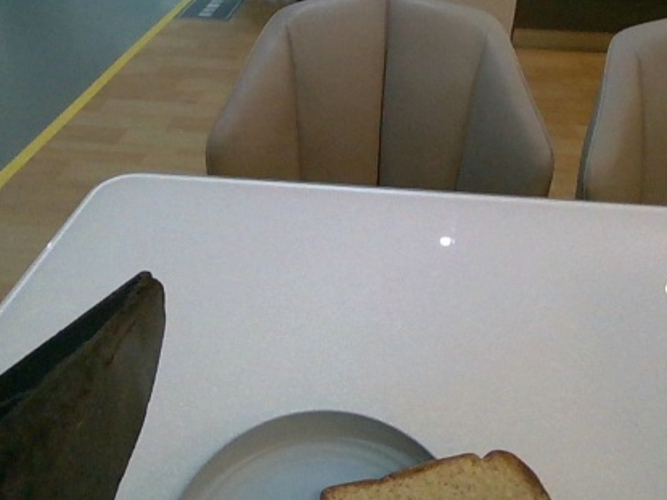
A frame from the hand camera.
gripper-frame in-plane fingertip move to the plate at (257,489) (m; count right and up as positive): (-0.08, -0.34)
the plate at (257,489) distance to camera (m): 0.43
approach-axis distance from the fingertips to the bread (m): 0.16
